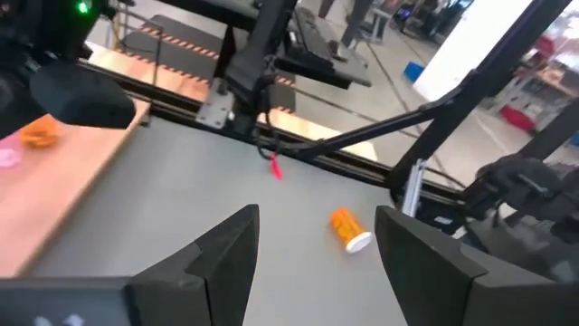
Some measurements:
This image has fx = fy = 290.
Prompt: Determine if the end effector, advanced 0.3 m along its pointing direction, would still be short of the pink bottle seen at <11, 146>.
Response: no

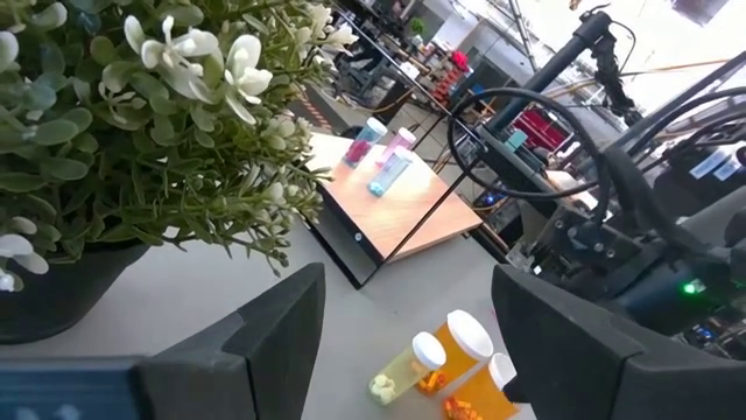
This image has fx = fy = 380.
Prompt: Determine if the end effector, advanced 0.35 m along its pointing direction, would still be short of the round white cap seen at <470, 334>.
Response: no

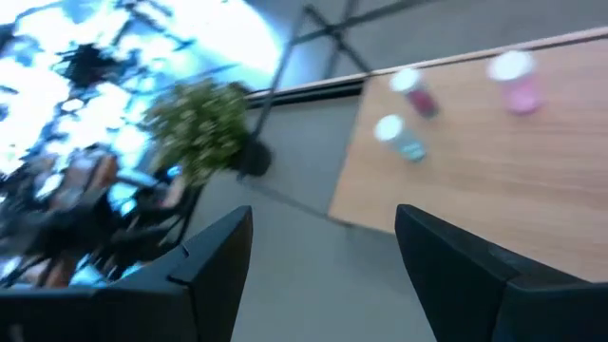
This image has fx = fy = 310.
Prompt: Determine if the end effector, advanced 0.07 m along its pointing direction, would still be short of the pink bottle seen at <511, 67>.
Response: yes

